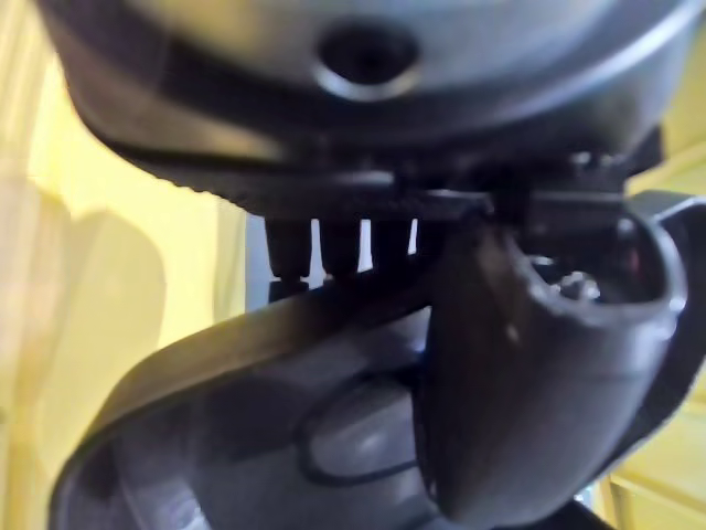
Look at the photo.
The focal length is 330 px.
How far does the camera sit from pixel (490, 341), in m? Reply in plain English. From the look of it, pixel (490, 341) is 0.059 metres from the camera.
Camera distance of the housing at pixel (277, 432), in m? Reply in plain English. The image puts the housing at pixel (277, 432) at a depth of 0.095 metres.
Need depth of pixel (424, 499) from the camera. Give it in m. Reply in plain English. The camera's distance to pixel (424, 499) comes out to 0.118 metres.
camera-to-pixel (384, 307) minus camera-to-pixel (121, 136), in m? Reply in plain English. The difference in camera distance, pixel (384, 307) minus pixel (121, 136), is 0.041 metres.
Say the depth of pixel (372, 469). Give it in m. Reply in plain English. Along the camera's viewing axis, pixel (372, 469) is 0.108 metres out.
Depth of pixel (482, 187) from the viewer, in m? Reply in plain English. The camera depth at pixel (482, 187) is 0.057 metres.
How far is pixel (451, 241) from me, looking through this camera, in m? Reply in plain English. The image puts pixel (451, 241) at a depth of 0.066 metres.
